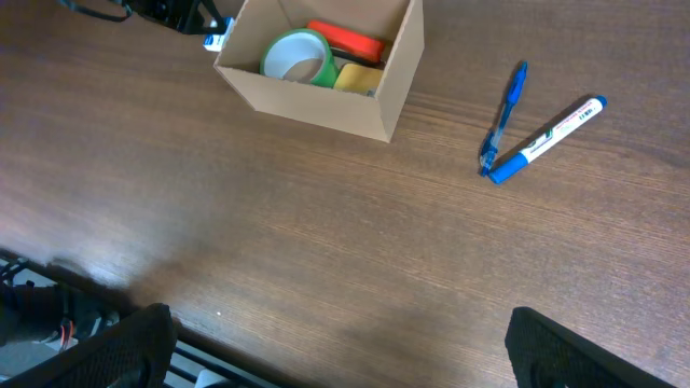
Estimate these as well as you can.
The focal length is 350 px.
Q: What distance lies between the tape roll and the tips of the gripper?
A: 16.5 in
